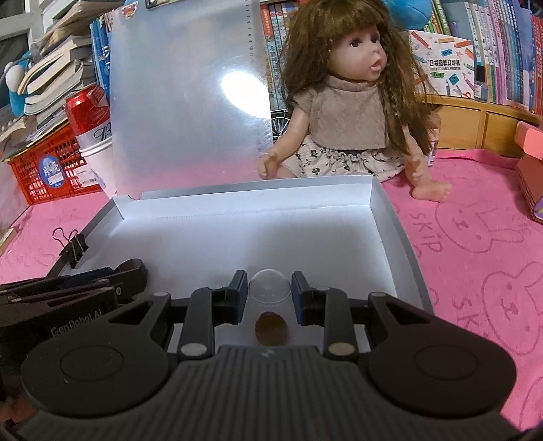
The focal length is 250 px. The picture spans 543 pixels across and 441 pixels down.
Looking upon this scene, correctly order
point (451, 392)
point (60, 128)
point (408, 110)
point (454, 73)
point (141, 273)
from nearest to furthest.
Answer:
1. point (451, 392)
2. point (141, 273)
3. point (408, 110)
4. point (454, 73)
5. point (60, 128)

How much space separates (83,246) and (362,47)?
354mm

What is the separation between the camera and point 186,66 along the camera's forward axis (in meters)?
0.283

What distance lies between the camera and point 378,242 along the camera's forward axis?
0.647 feet

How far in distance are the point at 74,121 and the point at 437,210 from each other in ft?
1.529

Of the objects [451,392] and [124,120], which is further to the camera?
[124,120]

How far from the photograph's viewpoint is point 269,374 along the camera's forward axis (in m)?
0.048

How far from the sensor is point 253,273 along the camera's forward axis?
192 mm

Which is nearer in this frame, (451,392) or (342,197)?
(451,392)

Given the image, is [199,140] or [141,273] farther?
[199,140]

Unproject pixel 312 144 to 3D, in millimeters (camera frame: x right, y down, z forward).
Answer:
(53, -87, 298)

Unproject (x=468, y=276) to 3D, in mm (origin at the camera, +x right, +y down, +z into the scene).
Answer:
(162, 50, 153)

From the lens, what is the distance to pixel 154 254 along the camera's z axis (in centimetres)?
22.4

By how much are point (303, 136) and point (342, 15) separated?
0.496ft

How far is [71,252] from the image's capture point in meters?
0.203

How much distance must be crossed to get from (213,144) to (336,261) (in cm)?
20.9

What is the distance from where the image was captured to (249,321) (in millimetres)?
159

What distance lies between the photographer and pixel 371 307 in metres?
0.080

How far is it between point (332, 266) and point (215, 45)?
0.301 metres

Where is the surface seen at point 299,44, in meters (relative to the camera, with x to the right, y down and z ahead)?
(0.031, -0.173, 0.212)

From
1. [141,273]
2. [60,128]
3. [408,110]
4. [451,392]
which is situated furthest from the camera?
[60,128]

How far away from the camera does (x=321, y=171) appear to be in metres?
0.300

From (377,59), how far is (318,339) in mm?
249
